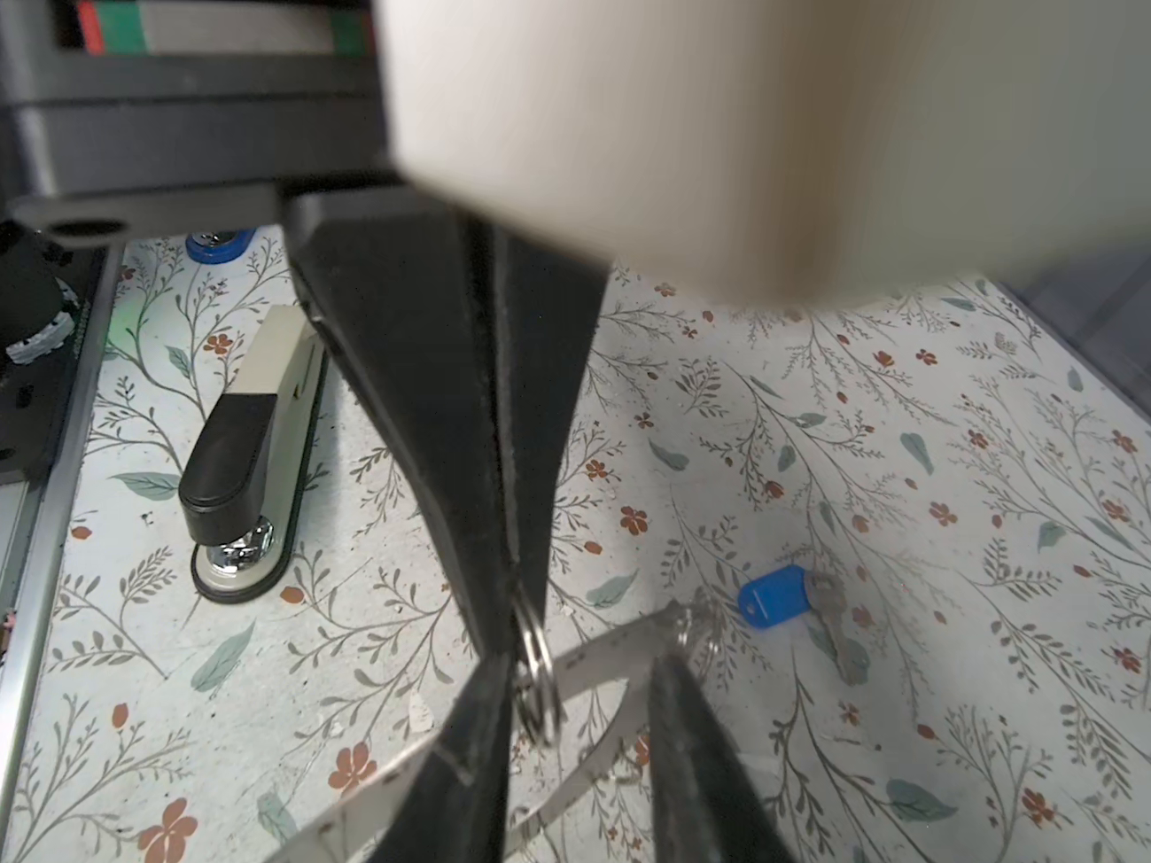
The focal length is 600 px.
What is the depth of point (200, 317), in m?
0.382
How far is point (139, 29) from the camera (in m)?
0.065
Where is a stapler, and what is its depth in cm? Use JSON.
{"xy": [245, 472], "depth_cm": 25.5}
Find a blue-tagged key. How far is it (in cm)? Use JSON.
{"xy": [771, 597], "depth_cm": 31.4}
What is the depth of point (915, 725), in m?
0.288
